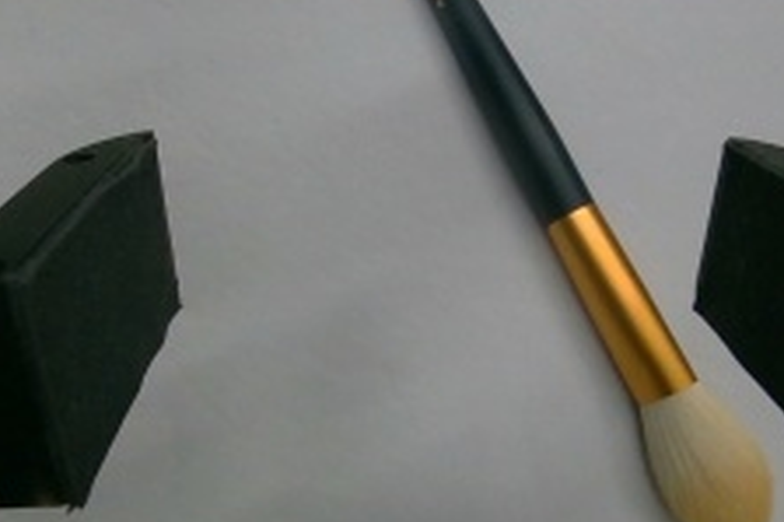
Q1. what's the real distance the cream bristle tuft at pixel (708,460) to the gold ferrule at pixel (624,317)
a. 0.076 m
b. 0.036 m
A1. b. 0.036 m

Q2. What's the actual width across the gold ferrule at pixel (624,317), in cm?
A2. 1.4 cm

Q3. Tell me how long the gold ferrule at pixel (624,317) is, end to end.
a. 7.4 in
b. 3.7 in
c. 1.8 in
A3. c. 1.8 in

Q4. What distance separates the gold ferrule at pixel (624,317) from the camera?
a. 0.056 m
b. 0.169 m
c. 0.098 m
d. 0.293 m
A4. b. 0.169 m

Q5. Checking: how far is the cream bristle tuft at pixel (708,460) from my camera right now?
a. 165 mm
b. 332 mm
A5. a. 165 mm

